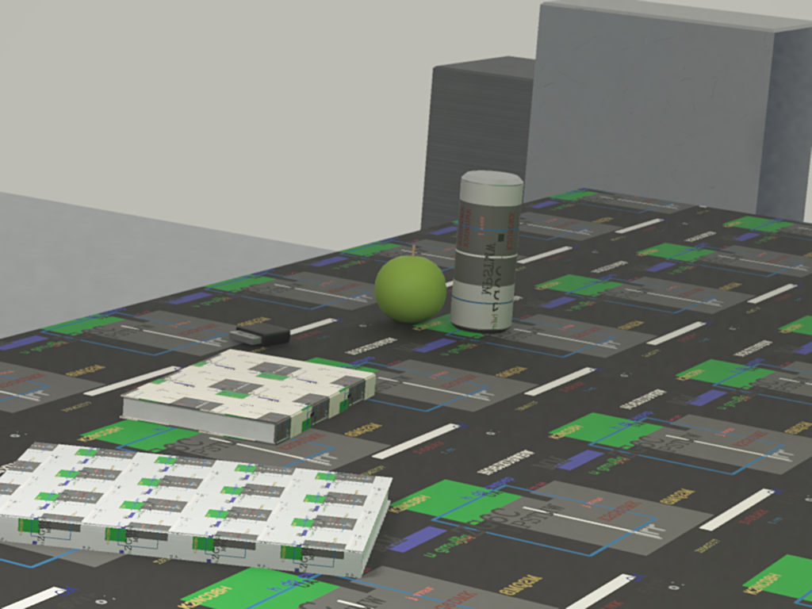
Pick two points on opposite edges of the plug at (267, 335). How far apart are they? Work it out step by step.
Physical size ≈ 4.4 cm
Edge pixels: (235, 329), (288, 340)
Size in the image = √((288 − 235)² + (340 − 329)²) = 54 px
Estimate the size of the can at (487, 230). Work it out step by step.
Physical size ≈ 13.8 cm
Edge pixels: (479, 332), (493, 171)
Size in the image = √((493 − 479)² + (332 − 171)²) = 162 px
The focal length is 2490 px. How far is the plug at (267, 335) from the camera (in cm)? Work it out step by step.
Distance from the camera = focal length × physical size / size in the image = 2490 × 4.4 / 54 = 202.9 cm
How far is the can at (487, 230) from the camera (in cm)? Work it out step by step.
Distance from the camera = focal length × physical size / size in the image = 2490 × 13.8 / 162 = 212.1 cm
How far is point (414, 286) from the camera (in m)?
2.123
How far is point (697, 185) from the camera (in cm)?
325.3
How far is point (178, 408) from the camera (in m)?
1.759
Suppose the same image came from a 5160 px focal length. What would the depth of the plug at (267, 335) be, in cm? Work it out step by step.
Distance from the camera = focal length × physical size / size in the image = 5160 × 4.4 / 54 = 420.4 cm
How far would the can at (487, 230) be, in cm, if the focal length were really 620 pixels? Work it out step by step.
Distance from the camera = focal length × physical size / size in the image = 620 × 13.8 / 162 = 52.8 cm
